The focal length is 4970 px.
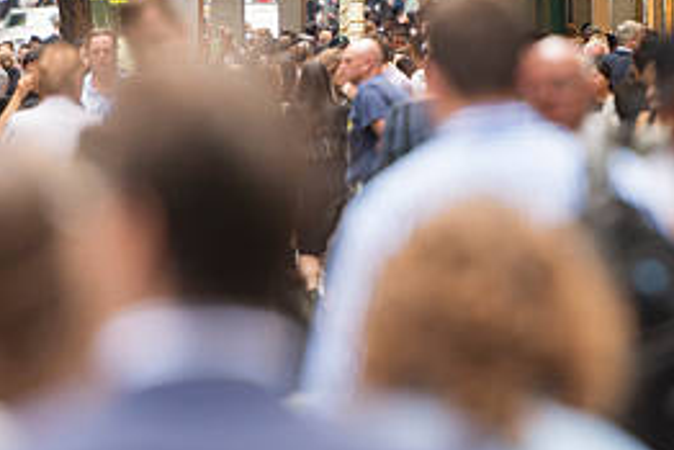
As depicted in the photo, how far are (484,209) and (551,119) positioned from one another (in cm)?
731

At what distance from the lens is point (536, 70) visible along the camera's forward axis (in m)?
13.9

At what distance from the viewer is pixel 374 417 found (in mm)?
6416

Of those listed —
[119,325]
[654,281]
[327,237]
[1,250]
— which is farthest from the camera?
[327,237]

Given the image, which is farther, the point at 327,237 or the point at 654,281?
the point at 327,237

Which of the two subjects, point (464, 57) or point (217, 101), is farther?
point (464, 57)

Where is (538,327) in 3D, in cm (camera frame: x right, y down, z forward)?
(26, 13, 650)

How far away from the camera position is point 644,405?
417 inches

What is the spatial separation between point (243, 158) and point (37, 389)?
6.86 feet

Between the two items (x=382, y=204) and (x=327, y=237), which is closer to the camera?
(x=382, y=204)

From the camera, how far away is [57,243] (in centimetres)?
743

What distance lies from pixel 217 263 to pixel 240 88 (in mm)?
343

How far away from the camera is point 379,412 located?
6469mm

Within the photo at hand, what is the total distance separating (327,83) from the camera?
3033 centimetres

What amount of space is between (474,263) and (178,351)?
1019 millimetres

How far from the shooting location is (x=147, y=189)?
18.5 ft

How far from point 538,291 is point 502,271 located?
0.07 m

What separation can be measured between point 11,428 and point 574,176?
4.17m

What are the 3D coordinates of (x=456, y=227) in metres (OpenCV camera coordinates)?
(0.16, 0.00, 6.49)

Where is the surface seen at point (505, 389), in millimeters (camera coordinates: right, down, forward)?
(222, 217, 6565)

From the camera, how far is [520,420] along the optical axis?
6.69 m

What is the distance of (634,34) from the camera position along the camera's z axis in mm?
39513

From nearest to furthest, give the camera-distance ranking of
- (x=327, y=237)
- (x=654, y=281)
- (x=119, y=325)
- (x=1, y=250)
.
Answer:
(x=119, y=325)
(x=1, y=250)
(x=654, y=281)
(x=327, y=237)
